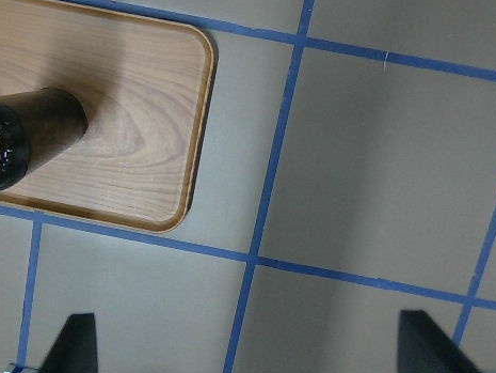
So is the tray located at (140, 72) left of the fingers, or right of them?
Left, that's it.

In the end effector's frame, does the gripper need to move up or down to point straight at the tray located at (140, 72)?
Move the gripper up.

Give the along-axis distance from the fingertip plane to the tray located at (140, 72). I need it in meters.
I'd say 0.360 meters.

